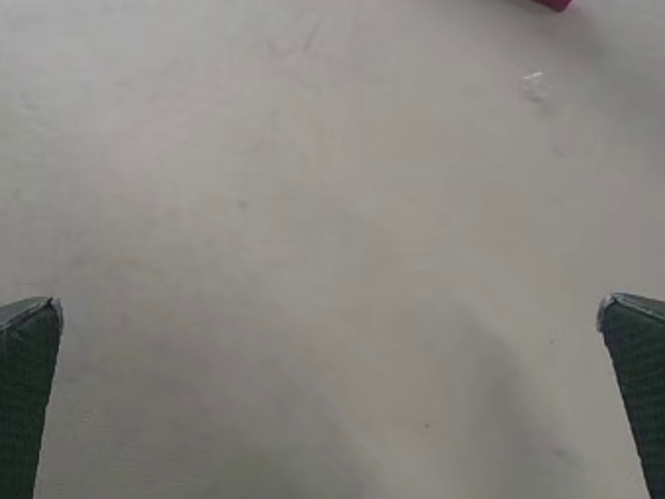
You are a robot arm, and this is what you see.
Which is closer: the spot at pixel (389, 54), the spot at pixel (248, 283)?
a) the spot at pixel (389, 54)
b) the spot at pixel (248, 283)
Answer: b
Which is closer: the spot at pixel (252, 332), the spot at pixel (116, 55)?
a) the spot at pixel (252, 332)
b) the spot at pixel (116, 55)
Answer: a
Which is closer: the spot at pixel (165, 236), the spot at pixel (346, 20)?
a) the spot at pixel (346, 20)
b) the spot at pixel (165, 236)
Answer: b
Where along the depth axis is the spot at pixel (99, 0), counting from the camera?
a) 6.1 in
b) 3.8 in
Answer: a
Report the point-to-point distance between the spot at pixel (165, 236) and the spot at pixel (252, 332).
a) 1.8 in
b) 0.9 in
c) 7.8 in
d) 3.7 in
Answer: b
